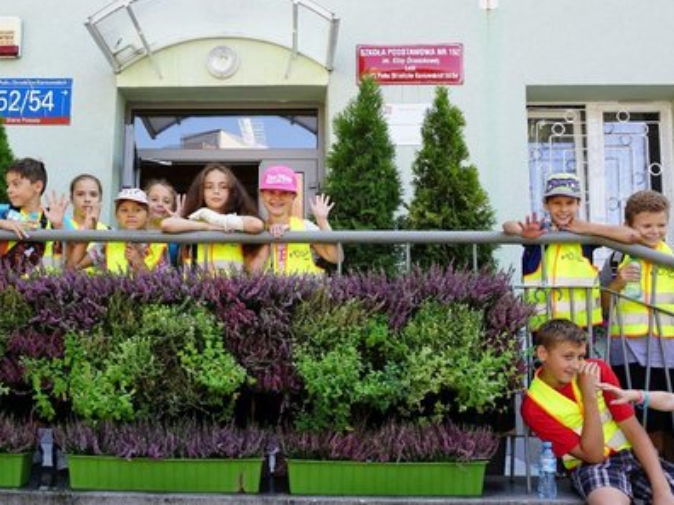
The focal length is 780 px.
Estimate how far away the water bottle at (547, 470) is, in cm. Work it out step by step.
Edge pixels: (547, 442), (547, 498)
Physical size ≈ 24.4 cm
Size in the image = 498 - 442 = 56 px
Distance from the camera = focal length × physical size / size in the image = 780 × 24.4 / 56 = 339.9 cm
